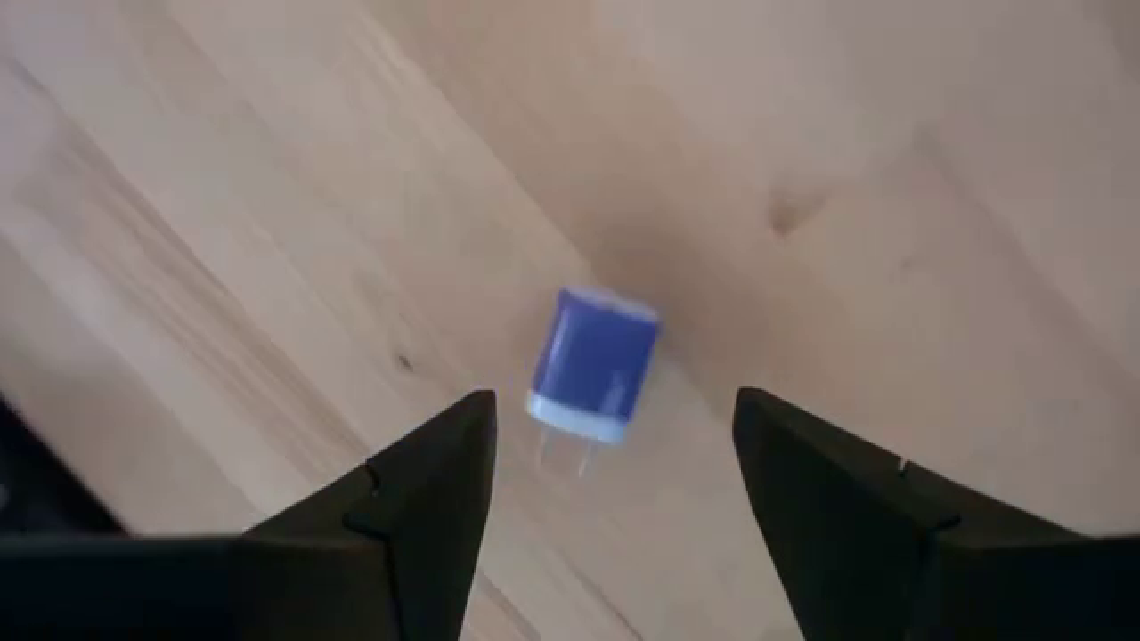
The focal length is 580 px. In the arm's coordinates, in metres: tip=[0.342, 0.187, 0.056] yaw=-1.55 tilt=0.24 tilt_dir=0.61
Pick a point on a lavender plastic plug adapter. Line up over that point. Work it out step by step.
Lavender plastic plug adapter: pixel (597, 364)
Spot straight below the gripper: (631, 368)
Offset right in the picture ≈ -0.008 m
Offset up in the picture ≈ 0.001 m
Picture right, in the arm's axes = (cos(yaw), sin(yaw)) = (cos(-1.55), sin(-1.55)) = (0.021, -1.000)
Picture up, in the arm's axes = (-sin(yaw), cos(yaw)) = (1.000, 0.021)
Move = offset right × picture right + offset up × picture up = -0.008 × (0.021, -1.000) + 0.001 × (1.000, 0.021) = (0.001, 0.008) m
New position = tip + move = (0.342, 0.187) + (0.001, 0.008) = (0.343, 0.195) m
Length of the move = √(0.001² + 0.008²) = 0.008 m
Lined up before moving (within 0.02 m)? 0.008 < 0.02, so yes
